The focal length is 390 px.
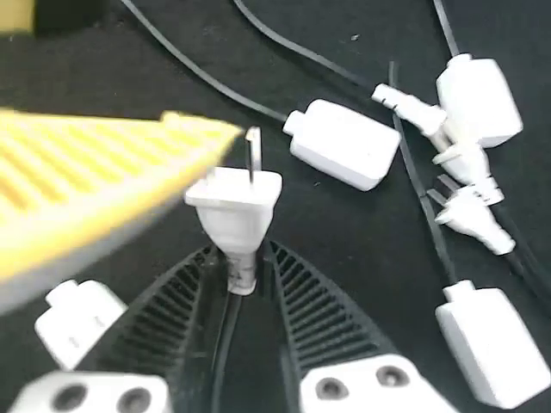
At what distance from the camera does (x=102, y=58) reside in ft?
0.699

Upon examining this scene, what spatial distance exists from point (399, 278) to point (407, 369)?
134 millimetres

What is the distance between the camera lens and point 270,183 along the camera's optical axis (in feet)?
0.364

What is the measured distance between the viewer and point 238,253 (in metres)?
0.124

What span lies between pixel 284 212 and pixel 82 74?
13.1 centimetres

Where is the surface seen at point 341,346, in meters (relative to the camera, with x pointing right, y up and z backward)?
(0.015, -0.032, -0.087)

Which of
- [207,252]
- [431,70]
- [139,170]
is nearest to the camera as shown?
[139,170]

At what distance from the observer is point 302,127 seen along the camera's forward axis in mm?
204

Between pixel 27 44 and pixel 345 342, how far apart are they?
22.3 cm

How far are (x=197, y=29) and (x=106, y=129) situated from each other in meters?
0.186

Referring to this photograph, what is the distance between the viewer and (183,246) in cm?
19.4

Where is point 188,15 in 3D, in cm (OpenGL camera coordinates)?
(-4.8, 10.7, -22.7)

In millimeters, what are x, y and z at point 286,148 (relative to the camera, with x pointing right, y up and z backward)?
(8, 29, -215)

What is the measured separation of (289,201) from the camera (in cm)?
20.7

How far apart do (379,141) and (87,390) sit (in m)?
0.168

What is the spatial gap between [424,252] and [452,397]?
0.235 feet

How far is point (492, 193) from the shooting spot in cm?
21.1

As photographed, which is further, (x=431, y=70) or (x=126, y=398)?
(x=431, y=70)

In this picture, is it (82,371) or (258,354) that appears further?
(258,354)

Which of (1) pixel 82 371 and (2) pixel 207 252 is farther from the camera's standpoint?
(2) pixel 207 252

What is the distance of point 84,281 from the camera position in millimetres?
184

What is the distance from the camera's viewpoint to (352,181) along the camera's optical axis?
0.205 meters

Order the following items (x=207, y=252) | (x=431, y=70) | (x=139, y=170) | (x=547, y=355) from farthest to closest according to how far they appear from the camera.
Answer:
(x=431, y=70) → (x=547, y=355) → (x=207, y=252) → (x=139, y=170)
